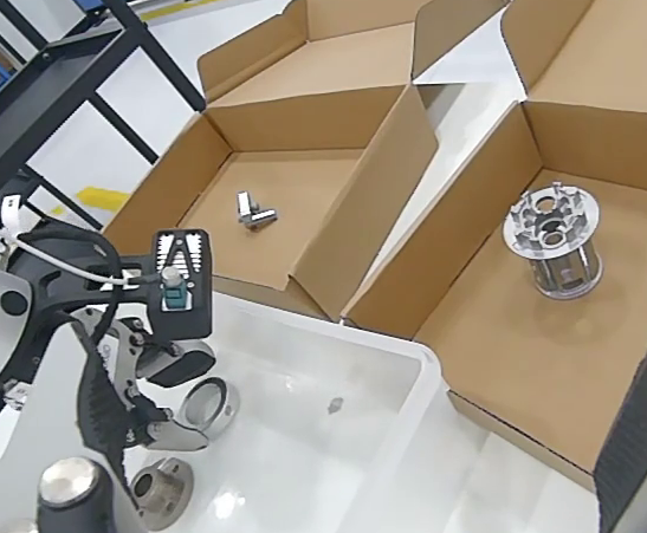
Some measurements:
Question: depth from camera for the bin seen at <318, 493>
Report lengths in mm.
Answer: 372 millimeters

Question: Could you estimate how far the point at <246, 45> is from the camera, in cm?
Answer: 72.0 centimeters

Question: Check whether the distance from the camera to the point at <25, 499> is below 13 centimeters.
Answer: yes

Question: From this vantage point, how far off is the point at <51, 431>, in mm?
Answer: 92 millimeters

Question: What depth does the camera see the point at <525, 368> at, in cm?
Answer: 33.7 centimeters

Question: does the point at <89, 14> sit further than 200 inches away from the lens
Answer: no

